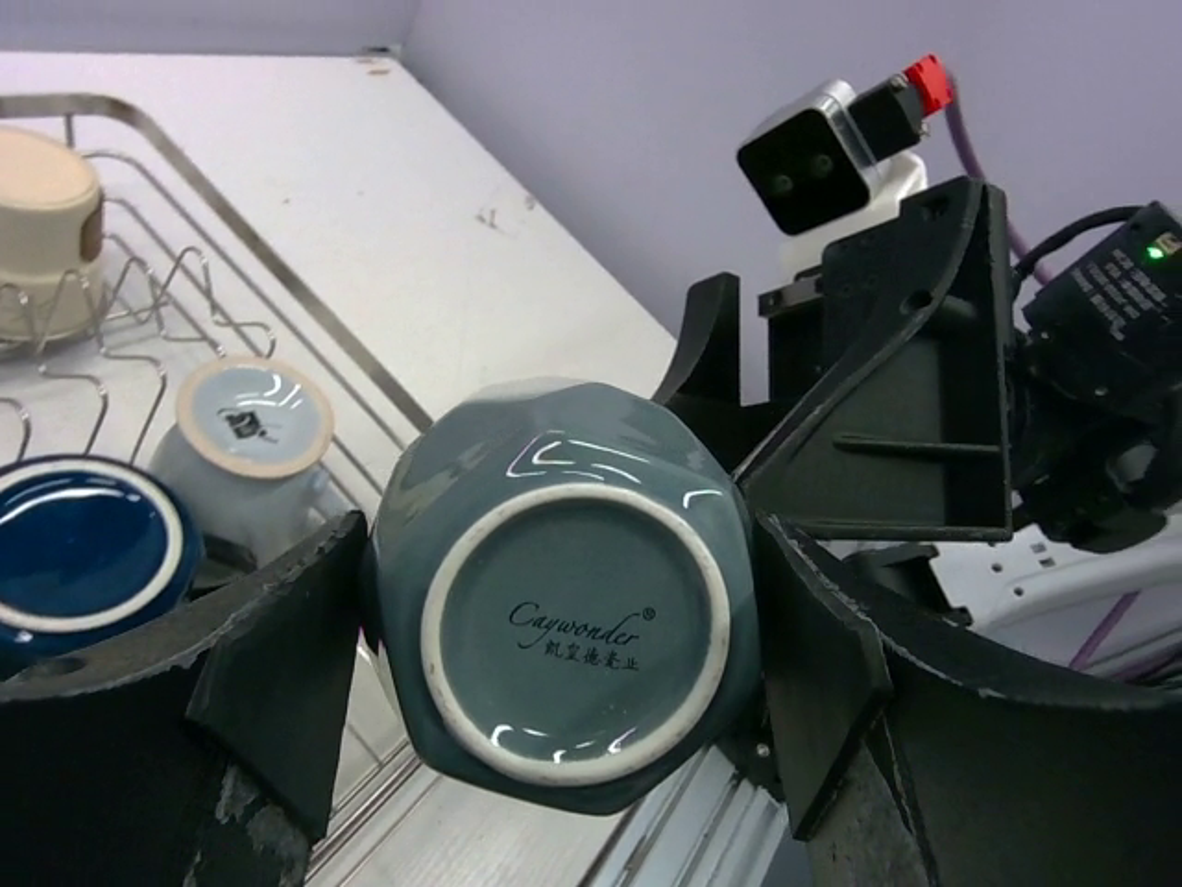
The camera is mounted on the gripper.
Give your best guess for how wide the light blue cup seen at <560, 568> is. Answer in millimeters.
56 millimeters
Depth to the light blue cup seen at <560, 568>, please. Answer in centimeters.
10.6 centimeters
